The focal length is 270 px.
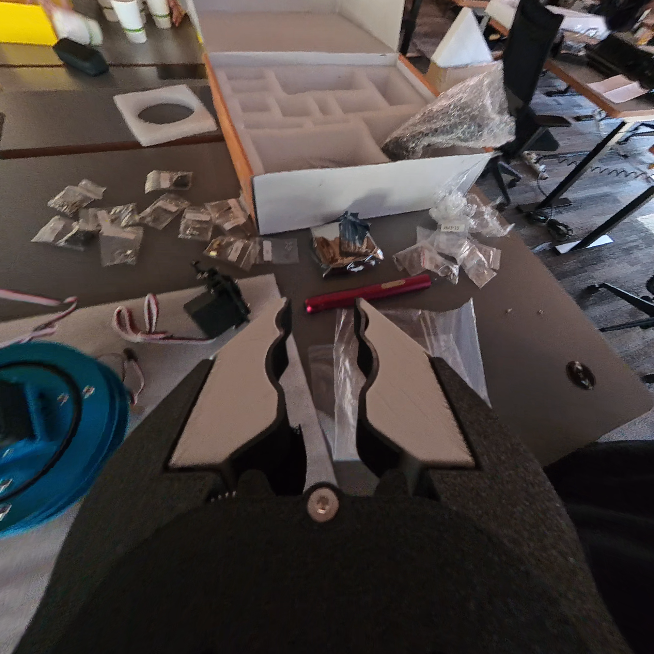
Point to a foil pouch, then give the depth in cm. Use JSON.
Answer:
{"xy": [345, 249], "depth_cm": 34.1}

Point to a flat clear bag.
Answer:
[446, 339]

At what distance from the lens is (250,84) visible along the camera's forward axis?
0.407m

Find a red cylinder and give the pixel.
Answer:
(368, 293)

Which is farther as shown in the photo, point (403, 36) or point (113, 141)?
point (403, 36)

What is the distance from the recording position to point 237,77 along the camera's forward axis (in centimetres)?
41.7

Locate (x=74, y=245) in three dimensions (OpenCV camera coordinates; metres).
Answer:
(-0.296, -0.096, 0.321)

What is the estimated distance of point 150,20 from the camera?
116.6 centimetres

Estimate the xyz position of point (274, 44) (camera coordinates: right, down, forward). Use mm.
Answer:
(-85, -461, 448)

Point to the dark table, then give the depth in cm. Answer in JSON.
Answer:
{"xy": [524, 318], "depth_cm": 35.9}

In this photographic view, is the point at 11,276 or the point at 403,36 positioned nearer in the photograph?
the point at 11,276

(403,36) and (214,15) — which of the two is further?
(403,36)

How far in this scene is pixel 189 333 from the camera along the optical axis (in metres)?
0.289

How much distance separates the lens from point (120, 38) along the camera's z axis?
42.14 inches

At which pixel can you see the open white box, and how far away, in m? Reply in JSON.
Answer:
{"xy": [354, 198], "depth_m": 0.362}

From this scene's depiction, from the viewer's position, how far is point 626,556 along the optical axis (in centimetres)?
19.5

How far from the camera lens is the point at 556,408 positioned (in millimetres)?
306

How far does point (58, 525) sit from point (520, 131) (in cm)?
253.0

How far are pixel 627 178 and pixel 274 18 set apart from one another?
12.442 ft

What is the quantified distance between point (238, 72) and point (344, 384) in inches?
19.37

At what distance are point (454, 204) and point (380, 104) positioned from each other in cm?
20.4

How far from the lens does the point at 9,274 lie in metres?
0.297
